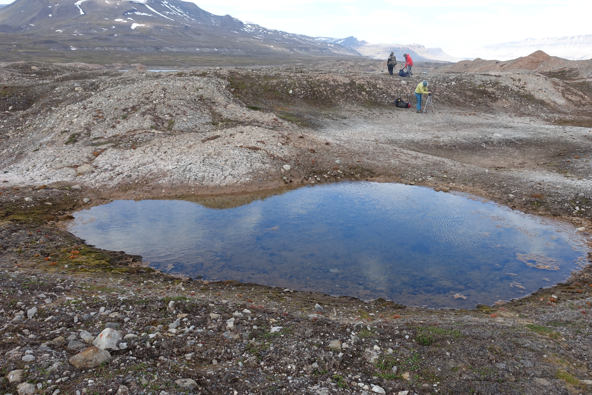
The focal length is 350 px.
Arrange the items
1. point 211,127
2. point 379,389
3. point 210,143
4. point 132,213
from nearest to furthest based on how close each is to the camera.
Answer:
1. point 379,389
2. point 132,213
3. point 210,143
4. point 211,127

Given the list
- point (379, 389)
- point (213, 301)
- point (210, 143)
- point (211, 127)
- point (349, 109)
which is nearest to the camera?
point (379, 389)

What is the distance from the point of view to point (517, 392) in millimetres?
5243

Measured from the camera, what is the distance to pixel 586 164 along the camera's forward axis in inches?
700

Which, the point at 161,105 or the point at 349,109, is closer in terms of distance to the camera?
the point at 161,105

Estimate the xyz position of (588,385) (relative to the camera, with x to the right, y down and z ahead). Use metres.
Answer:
(4.65, 2.99, 5.30)

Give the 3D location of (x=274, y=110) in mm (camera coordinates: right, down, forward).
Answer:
(-1768, -7105, 29104)

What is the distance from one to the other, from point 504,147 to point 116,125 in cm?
2428

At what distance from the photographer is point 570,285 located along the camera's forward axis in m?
9.19

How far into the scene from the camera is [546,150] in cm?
2081

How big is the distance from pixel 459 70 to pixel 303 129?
66521mm

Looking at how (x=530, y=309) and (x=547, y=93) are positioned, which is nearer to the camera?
(x=530, y=309)

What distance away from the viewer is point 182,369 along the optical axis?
5736 millimetres

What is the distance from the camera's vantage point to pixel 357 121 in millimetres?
28532

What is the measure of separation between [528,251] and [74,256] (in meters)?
14.1

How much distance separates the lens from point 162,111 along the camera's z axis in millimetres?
23956

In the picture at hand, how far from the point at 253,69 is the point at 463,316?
114ft

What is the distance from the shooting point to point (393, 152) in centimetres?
2044

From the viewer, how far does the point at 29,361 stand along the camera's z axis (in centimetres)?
541

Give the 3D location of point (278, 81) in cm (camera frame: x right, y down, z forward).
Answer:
(-159, -1113, 3400)

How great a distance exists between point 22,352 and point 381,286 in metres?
7.79

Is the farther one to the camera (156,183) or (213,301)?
(156,183)

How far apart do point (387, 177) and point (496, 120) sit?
57.0 ft
